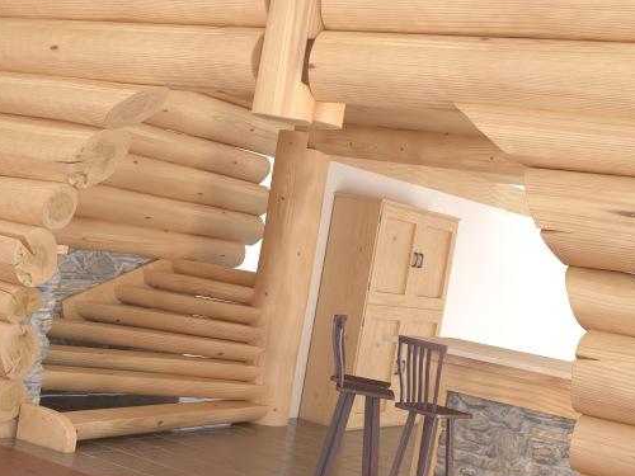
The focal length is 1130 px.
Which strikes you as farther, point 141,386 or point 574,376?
point 141,386

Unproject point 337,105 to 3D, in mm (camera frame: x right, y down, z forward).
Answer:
(131, -877, 7507)

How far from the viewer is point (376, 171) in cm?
1248

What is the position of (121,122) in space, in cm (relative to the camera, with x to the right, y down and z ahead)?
(-142, -83, 816)

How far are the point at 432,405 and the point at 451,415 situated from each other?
33cm

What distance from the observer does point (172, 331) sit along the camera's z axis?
11026 mm

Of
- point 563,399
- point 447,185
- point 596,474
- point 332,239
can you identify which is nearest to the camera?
point 596,474

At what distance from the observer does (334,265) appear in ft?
38.6

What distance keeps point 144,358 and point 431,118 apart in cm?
337

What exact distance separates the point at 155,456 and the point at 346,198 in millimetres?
3994

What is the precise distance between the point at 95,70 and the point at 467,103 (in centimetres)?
298

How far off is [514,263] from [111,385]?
7.95m

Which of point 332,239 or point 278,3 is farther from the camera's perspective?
point 332,239

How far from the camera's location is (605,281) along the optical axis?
237 inches

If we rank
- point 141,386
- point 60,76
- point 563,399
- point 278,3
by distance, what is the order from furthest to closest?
point 141,386 → point 60,76 → point 563,399 → point 278,3

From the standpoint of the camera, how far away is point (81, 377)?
9.28 m

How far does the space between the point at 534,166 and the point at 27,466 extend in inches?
158

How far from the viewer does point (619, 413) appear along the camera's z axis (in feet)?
19.2

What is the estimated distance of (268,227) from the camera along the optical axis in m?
11.2

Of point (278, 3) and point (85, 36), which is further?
point (85, 36)

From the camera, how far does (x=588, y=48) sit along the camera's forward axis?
614cm

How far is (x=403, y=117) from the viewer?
9729 mm

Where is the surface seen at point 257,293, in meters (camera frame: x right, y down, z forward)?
(-0.60, 0.56, 11.17)
